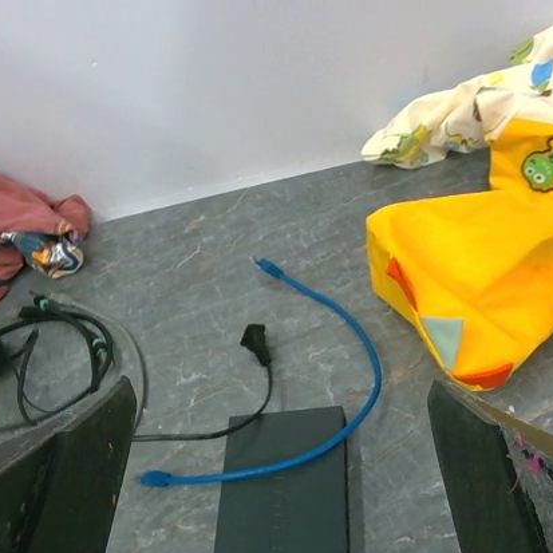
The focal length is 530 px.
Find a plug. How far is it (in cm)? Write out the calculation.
Position in the image: (253, 340)
Opposite edges: (250, 324), (257, 358)
Span in the image = √((257 - 250)² + (358 - 324)²) = 35 px
Actual span ≈ 3.6 cm
Distance = focal length · actual span / span in the image = 530 · 3.6 / 35 = 54.5 cm
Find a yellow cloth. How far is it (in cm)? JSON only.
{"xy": [485, 271], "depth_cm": 42.3}
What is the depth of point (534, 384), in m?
0.42
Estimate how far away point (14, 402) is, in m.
0.57
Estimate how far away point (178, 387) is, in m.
0.52
